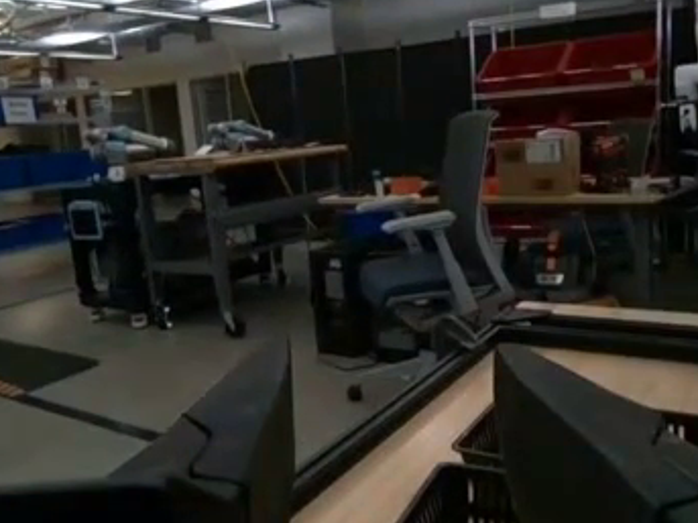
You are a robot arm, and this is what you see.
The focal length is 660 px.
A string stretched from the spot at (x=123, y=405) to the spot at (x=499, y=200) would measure 1.79 m.
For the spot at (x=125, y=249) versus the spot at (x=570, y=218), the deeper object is the spot at (x=125, y=249).
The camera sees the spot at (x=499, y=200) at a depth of 2.64 m.
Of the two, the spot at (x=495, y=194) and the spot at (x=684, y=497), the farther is the spot at (x=495, y=194).
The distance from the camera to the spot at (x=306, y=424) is 2.54 m.
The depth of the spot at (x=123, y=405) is 2.82 m.
